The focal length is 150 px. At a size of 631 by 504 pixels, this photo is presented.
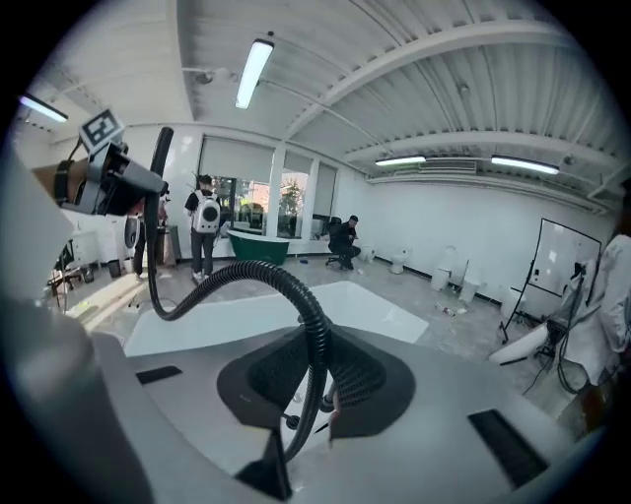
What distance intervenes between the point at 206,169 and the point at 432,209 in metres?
5.312

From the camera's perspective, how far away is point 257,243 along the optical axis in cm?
263.3

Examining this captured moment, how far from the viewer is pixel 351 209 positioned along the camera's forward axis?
177.45 inches

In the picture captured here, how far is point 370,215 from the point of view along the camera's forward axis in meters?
4.763

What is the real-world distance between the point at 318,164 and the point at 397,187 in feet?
7.866

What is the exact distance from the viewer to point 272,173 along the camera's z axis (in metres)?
3.067

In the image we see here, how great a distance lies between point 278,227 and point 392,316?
335.2 centimetres

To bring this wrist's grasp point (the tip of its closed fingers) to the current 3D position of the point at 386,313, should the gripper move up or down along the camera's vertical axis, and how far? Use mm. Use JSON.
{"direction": "down", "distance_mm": 362}

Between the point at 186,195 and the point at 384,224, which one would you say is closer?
the point at 186,195

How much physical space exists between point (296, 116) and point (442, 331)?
406.1 centimetres

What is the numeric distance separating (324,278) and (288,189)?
233.2 centimetres

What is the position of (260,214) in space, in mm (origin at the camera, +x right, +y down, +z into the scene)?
(-1386, -969, 3355)

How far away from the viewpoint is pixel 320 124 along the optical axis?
7.612 feet

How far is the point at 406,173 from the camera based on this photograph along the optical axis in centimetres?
345.2

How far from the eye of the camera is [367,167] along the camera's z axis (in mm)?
4061

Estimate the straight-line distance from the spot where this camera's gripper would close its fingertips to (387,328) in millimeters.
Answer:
1027

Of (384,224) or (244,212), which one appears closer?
(244,212)

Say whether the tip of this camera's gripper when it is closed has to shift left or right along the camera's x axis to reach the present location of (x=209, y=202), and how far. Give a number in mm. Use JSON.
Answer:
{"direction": "left", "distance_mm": 1421}

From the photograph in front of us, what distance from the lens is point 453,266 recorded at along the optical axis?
2.634 m

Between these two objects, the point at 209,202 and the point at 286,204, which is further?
the point at 286,204

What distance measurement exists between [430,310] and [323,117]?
3.701 m

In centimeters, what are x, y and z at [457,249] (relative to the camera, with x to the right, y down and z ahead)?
(330.1, -12.0, 277.1)

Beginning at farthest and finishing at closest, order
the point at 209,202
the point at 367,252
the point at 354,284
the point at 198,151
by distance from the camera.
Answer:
the point at 367,252, the point at 198,151, the point at 209,202, the point at 354,284

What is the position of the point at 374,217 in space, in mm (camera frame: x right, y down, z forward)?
(1826, -1241, 4666)

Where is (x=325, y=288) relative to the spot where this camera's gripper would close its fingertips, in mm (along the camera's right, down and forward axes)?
(62, 218, 1044)

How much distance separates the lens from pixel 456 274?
272.9 cm

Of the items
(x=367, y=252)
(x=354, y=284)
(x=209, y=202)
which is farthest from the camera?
(x=367, y=252)
